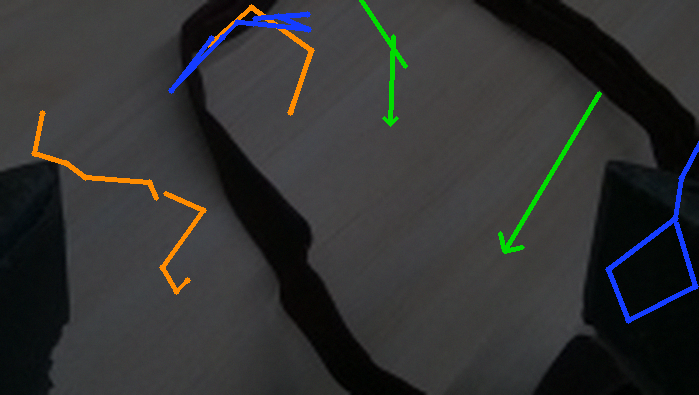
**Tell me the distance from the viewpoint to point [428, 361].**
16.9 centimetres

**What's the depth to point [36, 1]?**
19.2 centimetres

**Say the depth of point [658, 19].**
24.4 centimetres

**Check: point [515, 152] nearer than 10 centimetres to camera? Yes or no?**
no

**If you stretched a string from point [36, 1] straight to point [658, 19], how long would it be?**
18.6 centimetres

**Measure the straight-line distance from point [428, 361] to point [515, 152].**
6.5 centimetres

